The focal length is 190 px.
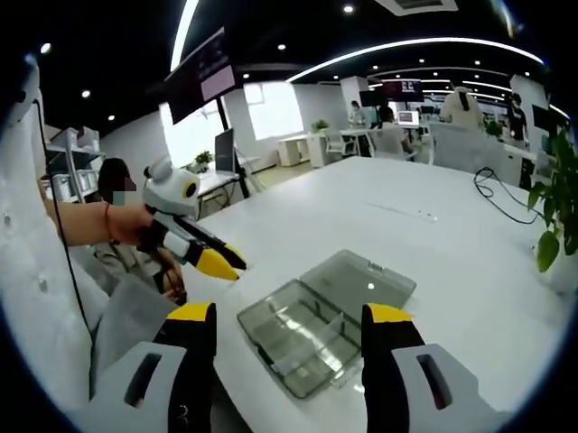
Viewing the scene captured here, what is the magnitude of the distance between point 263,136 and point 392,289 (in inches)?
208.40

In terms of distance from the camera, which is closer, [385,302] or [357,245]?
[385,302]

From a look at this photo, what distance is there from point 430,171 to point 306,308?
2.846 ft

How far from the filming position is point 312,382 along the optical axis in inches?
6.97

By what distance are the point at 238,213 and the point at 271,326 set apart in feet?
1.785

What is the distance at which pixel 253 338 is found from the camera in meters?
0.215

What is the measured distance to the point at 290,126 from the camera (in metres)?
5.163

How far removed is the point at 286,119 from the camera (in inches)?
198.96

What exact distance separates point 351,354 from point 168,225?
288 millimetres

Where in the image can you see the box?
(312, 335)

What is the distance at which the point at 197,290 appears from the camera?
0.384m

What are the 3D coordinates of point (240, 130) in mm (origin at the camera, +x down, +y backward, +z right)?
(-2398, -4526, -1283)

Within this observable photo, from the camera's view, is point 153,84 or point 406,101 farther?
point 153,84

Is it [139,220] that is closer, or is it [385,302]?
[139,220]

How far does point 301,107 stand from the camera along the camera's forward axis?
5.143 m

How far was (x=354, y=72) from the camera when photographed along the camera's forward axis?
4.281 meters

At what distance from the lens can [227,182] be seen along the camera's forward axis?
0.878m

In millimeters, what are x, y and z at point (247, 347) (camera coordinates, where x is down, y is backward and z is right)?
(196, -245, -64)
